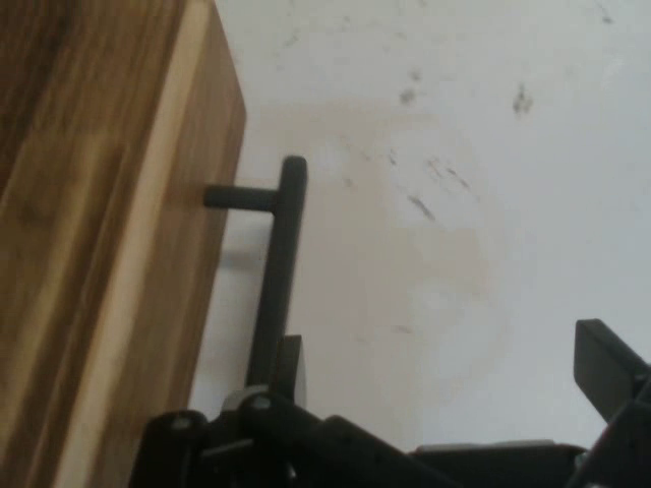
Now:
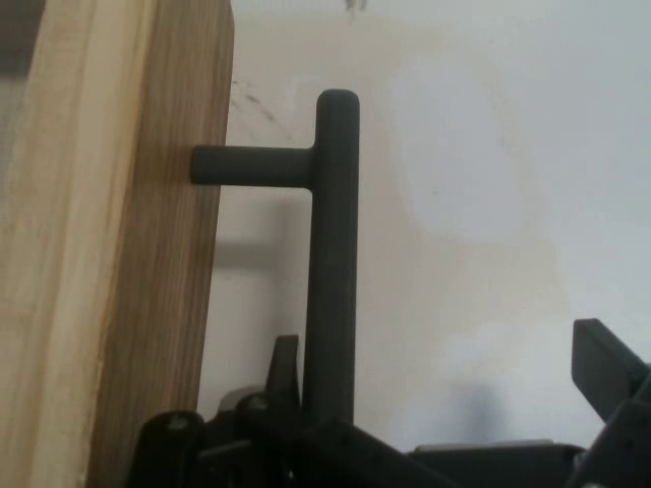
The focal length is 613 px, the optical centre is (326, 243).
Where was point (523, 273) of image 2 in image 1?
out of view
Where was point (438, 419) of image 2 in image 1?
hidden
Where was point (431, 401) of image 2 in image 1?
hidden
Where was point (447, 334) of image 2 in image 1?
hidden
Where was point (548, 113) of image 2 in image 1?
out of view
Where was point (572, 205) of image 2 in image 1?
out of view
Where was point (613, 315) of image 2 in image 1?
out of view
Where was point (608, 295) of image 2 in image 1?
out of view
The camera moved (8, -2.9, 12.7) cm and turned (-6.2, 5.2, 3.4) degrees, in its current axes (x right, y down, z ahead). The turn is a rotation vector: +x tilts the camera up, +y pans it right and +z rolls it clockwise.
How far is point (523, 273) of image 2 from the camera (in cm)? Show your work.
In image 1: out of view, so can't triangulate
Depth ≈ 26.5 cm
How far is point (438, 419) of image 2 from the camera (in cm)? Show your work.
In image 1: hidden, so can't triangulate
Depth ≈ 24.4 cm
